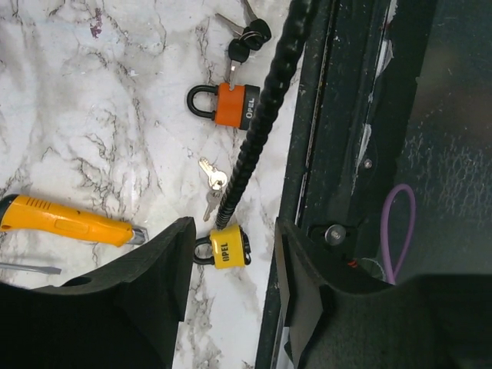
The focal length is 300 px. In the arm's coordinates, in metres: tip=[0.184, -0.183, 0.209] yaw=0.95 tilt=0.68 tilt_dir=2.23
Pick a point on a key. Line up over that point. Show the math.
Key: pixel (217, 178)
Spot straight below the gripper: (202, 166)
Offset right in the picture ≈ 0.017 m
Offset up in the picture ≈ -0.015 m
Picture right, in the arm's axes = (cos(yaw), sin(yaw)) = (cos(0.95), sin(0.95)) = (0.582, 0.813)
Picture up, in the arm's axes = (-sin(yaw), cos(yaw)) = (-0.813, 0.582)
Move = offset right · picture right + offset up · picture up = 0.017 · (0.582, 0.813) + (-0.015) · (-0.813, 0.582) = (0.022, 0.005) m
Goal = tip + move = (0.184, -0.183) + (0.022, 0.005) = (0.206, -0.178) m
Length of the move = √(0.022² + 0.005²) = 0.023 m
Lined up already (within 0.02 m)? 0.023 ≥ 0.02, so no
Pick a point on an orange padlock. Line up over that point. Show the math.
Orange padlock: pixel (236, 104)
Spot straight below the gripper: (202, 166)
Offset right in the picture ≈ 0.034 m
Offset up in the picture ≈ 0.066 m
Picture right, in the arm's axes = (cos(yaw), sin(yaw)) = (cos(0.95), sin(0.95)) = (0.582, 0.813)
Picture up, in the arm's axes = (-sin(yaw), cos(yaw)) = (-0.813, 0.582)
Move = offset right · picture right + offset up · picture up = 0.034 · (0.582, 0.813) + 0.066 · (-0.813, 0.582) = (-0.034, 0.066) m
Goal = tip + move = (0.184, -0.183) + (-0.034, 0.066) = (0.150, -0.117) m
Length of the move = √((-0.034)² + 0.066²) = 0.074 m
Lined up already (within 0.02 m)? 0.074 ≥ 0.02, so no
